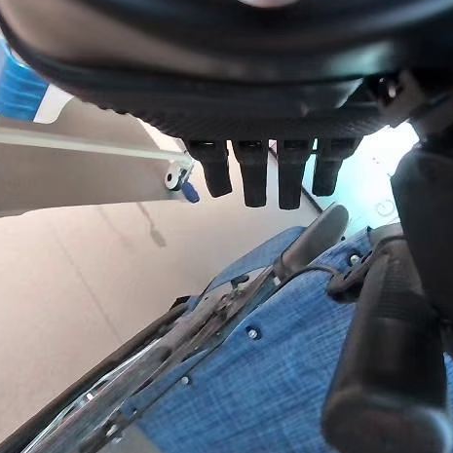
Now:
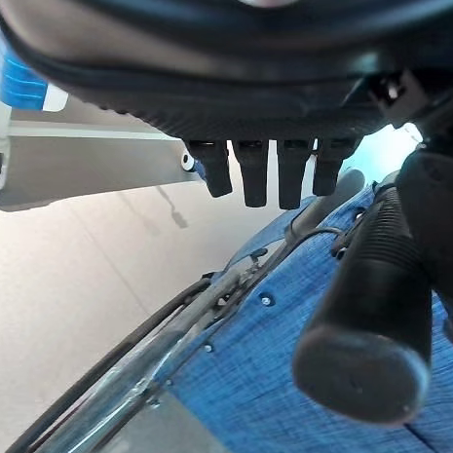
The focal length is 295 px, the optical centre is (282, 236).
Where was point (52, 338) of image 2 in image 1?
[11, 357]
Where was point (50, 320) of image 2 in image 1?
[10, 338]
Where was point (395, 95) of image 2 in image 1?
on the gripper
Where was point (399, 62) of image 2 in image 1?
on the gripper
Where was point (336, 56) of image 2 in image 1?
on the gripper
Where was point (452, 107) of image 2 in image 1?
on the gripper
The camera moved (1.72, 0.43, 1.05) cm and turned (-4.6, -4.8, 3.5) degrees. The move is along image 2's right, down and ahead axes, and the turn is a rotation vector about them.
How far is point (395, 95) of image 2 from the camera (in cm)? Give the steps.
Same point in image 1: it moves with the camera, so can't triangulate
Depth by eye ≈ 5.7 cm
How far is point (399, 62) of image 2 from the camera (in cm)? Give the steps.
Same point in image 1: it moves with the camera, so can't triangulate
Depth by eye ≈ 5.0 cm
